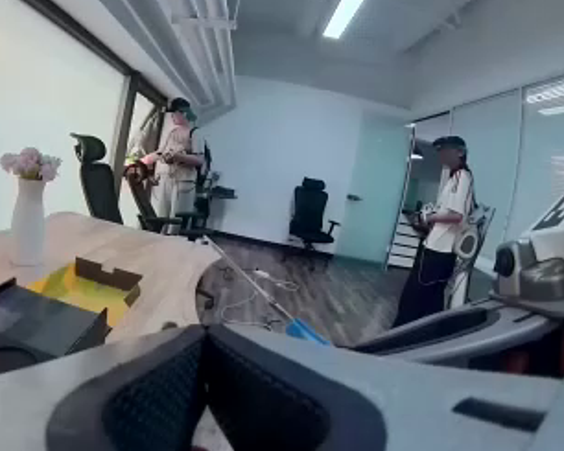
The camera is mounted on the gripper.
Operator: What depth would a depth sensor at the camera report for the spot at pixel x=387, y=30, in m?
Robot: about 3.18 metres
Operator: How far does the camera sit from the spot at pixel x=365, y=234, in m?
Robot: about 4.40 metres
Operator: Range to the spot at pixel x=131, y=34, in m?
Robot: about 1.28 metres
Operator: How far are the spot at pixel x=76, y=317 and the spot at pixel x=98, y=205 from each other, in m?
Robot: about 1.06 metres
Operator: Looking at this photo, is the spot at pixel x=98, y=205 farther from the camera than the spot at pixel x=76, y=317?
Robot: yes
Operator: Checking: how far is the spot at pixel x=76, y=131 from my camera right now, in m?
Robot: about 1.44 metres
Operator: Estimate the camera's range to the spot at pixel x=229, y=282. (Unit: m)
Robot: about 2.73 metres
